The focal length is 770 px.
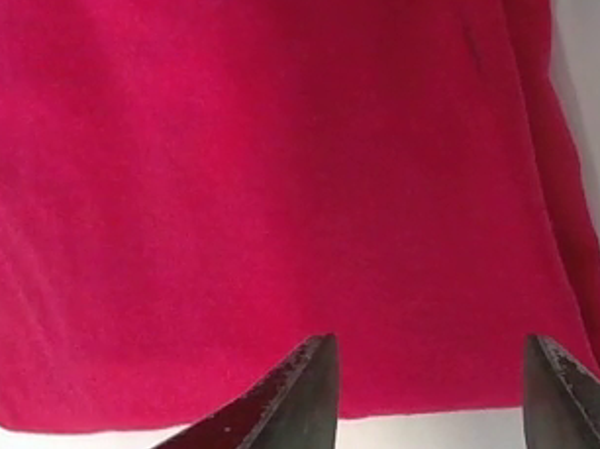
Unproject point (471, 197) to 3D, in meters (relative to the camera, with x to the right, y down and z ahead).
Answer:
(0.041, -0.007, 0.182)

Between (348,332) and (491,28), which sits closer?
(491,28)

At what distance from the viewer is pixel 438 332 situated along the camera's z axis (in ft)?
0.649

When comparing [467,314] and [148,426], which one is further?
[148,426]

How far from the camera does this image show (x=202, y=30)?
0.197m

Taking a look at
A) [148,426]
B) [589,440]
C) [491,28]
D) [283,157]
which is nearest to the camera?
[589,440]

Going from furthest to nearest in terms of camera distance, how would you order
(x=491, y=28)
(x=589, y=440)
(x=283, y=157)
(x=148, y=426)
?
(x=148, y=426) → (x=283, y=157) → (x=491, y=28) → (x=589, y=440)

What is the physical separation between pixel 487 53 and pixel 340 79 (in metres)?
0.036

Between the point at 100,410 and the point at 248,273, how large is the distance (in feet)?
0.282

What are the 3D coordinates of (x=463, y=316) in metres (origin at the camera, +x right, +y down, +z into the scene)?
(0.042, 0.024, 0.194)

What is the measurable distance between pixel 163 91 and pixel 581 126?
107 millimetres

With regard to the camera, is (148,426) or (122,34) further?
(148,426)

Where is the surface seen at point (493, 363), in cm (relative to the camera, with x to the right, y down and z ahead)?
(5.1, 3.6, 19.5)

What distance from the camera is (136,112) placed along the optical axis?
0.216 meters

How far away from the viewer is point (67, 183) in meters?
0.238

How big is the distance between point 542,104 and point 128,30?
0.108 metres

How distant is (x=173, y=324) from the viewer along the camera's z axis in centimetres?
22.8

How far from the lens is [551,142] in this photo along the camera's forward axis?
0.583ft

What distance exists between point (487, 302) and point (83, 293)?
12.5 cm

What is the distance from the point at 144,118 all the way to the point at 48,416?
12.8cm

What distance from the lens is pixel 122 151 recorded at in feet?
0.731

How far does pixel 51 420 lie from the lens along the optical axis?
285 millimetres

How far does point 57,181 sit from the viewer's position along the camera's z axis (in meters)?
0.240
